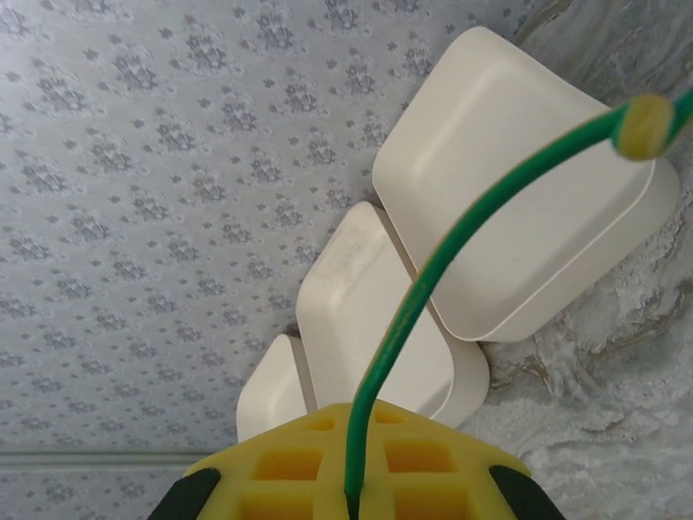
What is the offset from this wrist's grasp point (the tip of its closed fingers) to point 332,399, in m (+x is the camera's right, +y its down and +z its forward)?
(-0.024, 0.177, 0.553)

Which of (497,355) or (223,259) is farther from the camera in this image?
(223,259)

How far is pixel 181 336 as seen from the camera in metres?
0.769

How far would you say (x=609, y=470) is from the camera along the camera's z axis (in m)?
0.365

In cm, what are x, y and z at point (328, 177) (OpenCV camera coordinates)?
(-3.0, -13.0, 66.2)

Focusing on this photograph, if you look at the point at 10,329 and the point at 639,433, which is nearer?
the point at 639,433

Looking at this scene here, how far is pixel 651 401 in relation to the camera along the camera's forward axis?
35.1 cm

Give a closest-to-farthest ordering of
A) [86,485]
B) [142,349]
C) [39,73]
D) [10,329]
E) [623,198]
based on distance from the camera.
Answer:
[623,198] < [39,73] < [10,329] < [142,349] < [86,485]

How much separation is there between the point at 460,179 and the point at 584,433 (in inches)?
13.92

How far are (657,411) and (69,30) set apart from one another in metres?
0.685

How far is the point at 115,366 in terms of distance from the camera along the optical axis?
76.6cm

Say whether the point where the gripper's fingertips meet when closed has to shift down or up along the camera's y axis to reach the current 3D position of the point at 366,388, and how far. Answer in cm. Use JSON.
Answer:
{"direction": "up", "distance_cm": 1.6}

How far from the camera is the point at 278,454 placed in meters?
0.071

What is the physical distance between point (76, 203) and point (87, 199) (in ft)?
0.048

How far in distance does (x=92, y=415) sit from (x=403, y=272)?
0.676 m

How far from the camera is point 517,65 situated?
21.52 inches

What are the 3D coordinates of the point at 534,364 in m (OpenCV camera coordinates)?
(0.197, 0.110, 0.446)

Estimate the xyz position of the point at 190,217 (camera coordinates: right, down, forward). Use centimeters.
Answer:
(-23.7, -6.5, 63.3)

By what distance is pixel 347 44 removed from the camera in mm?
552

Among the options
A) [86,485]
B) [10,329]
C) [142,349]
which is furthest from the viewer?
[86,485]

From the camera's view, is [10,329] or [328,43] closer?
[328,43]

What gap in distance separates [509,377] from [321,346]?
1.114 ft

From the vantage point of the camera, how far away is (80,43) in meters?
0.468

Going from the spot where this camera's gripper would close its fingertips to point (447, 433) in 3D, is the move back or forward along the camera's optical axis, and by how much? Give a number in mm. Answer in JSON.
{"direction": "back", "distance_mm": 20}

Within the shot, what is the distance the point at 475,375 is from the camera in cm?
45.9

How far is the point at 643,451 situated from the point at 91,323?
0.757 meters

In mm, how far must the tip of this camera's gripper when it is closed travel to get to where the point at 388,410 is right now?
13
